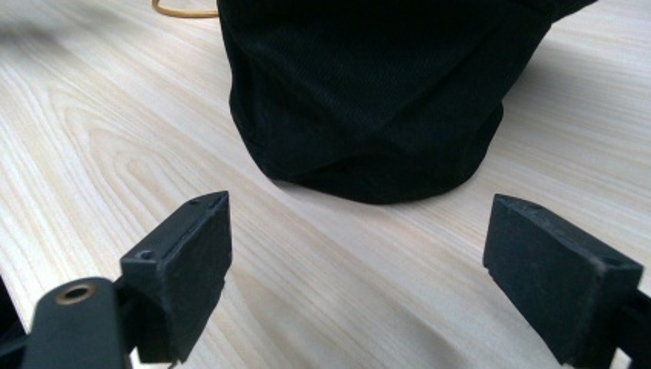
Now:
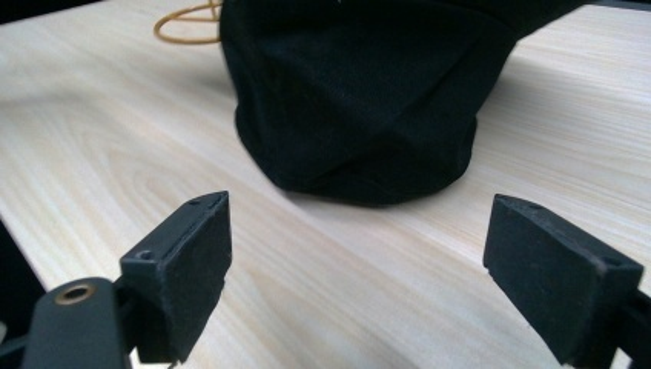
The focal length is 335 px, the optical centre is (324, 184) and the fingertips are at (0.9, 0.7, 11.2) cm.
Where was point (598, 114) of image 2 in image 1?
[638, 105]
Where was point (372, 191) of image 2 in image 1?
[364, 192]
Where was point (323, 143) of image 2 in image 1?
[313, 139]
